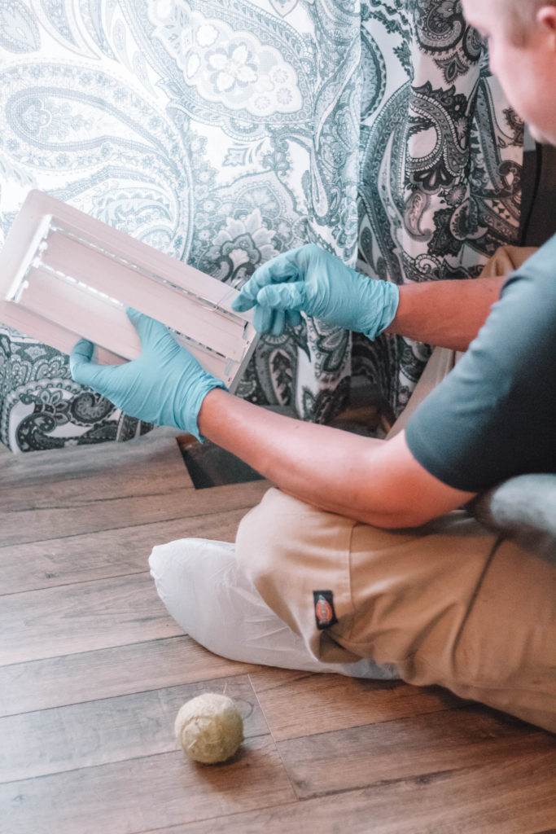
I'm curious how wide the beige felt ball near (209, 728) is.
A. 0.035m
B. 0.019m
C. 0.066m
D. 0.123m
C
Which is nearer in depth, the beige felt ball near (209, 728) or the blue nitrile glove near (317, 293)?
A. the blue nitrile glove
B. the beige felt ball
B
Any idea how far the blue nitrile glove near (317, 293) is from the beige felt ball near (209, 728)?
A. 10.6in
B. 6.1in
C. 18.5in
C
